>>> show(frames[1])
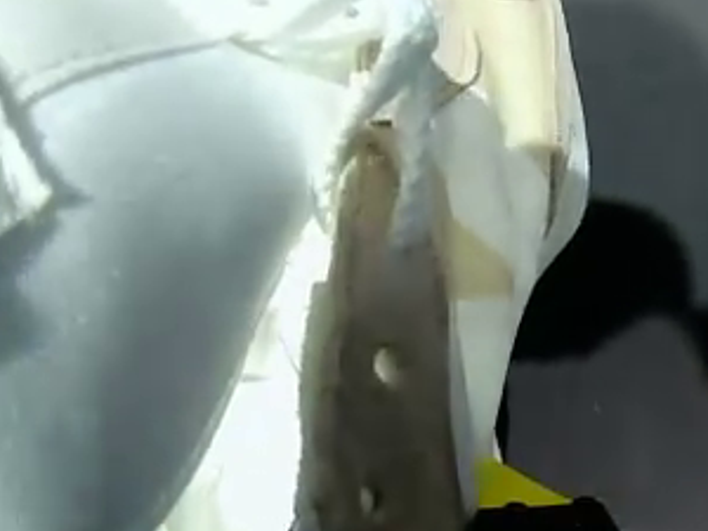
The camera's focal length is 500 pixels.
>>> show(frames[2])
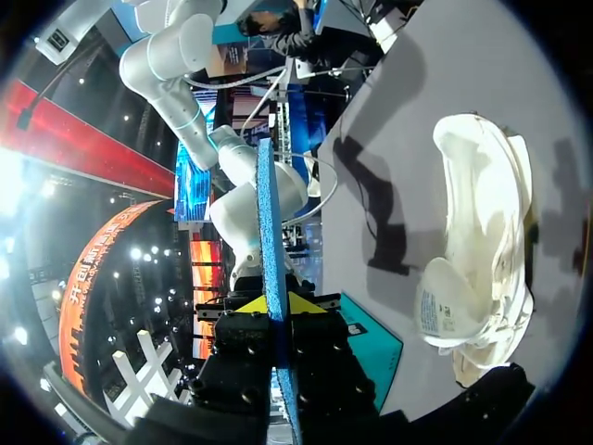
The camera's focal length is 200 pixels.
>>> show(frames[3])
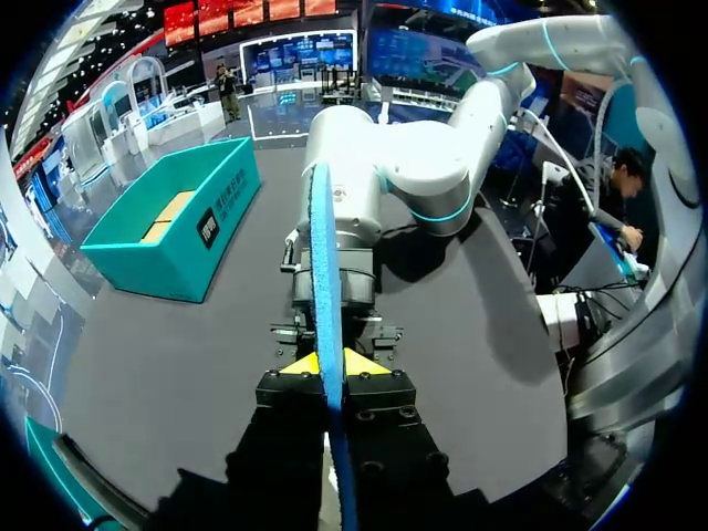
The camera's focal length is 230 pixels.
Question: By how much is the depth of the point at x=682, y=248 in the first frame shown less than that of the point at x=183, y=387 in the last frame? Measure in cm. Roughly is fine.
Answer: 8cm

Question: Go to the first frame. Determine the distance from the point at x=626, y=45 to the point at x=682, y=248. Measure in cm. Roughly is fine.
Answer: 8cm

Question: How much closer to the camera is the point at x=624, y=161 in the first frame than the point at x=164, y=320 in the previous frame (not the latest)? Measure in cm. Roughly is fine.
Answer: 448cm

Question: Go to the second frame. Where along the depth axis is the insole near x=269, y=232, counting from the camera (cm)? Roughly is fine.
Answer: 9cm

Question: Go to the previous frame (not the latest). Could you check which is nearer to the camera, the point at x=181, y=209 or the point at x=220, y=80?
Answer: the point at x=181, y=209

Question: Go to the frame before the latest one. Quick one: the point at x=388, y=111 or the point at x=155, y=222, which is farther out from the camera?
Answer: the point at x=155, y=222

